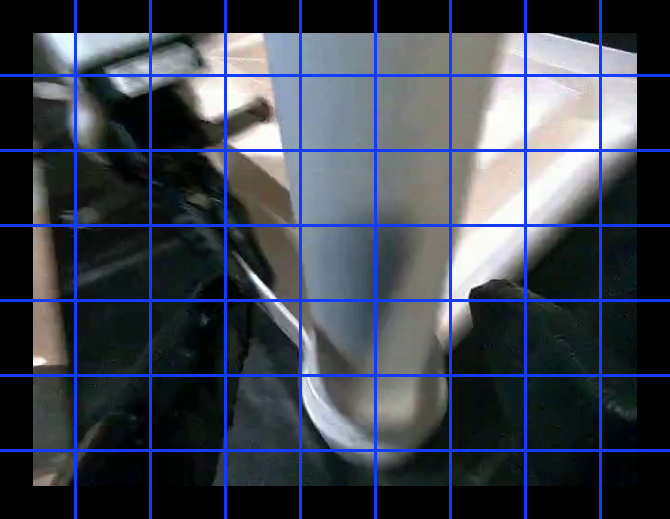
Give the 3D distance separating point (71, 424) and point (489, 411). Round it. Around 22 centimeters
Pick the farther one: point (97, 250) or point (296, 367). Point (97, 250)
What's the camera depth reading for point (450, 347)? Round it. Around 21 centimeters
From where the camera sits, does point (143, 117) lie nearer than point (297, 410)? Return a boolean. True
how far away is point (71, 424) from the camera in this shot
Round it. Around 20 centimeters
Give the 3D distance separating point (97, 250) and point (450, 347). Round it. Around 25 centimeters
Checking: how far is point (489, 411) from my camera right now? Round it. Around 18 centimeters
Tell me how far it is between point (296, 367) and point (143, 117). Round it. Around 15 centimeters
